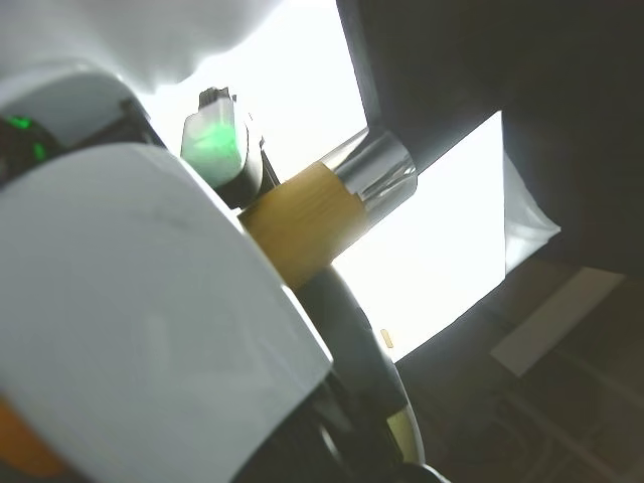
- farther one between the point at (165, 47) and the point at (265, 96): the point at (265, 96)
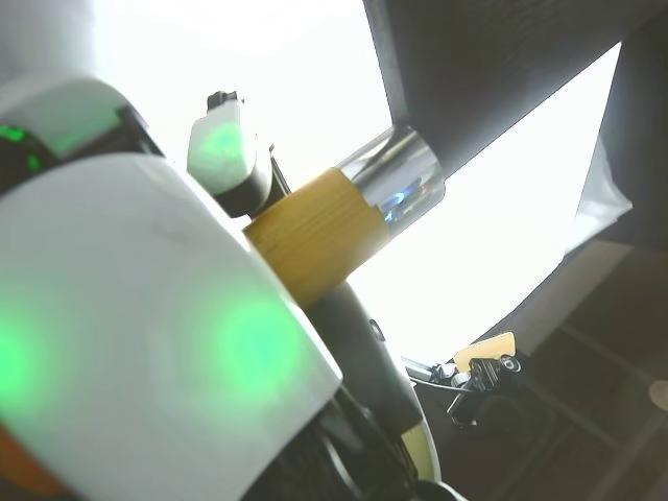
- farther one between the point at (543, 307) and the point at (290, 25): the point at (543, 307)
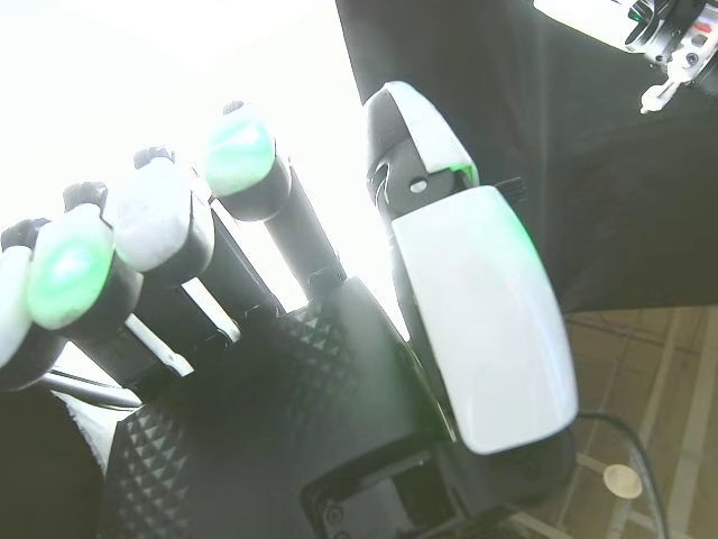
- farther one between the point at (129, 106) and the point at (257, 96): the point at (257, 96)
